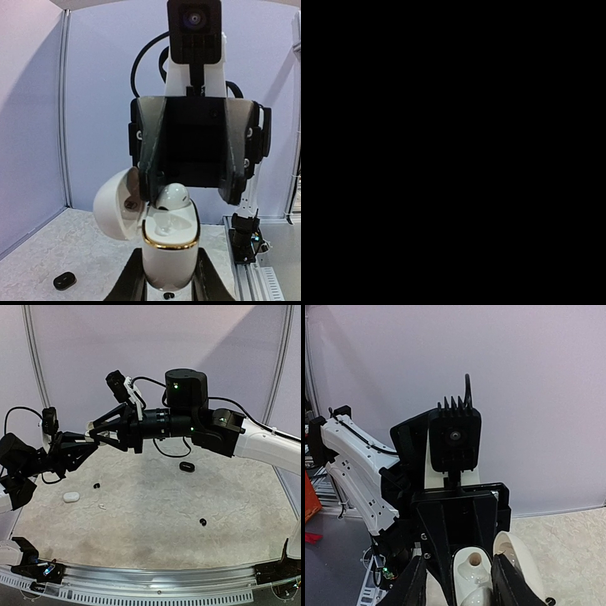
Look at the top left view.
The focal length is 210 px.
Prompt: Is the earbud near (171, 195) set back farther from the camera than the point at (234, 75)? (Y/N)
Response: N.

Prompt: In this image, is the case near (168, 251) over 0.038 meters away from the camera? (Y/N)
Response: Y.

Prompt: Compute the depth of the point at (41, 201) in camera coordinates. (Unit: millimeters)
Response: Looks like 813 millimeters.

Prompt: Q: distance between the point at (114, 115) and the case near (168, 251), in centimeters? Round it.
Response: About 84 centimeters apart.

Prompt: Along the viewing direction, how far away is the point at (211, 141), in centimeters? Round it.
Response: 15 centimeters.

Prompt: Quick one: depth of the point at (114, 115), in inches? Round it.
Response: The point at (114, 115) sits about 34 inches away.

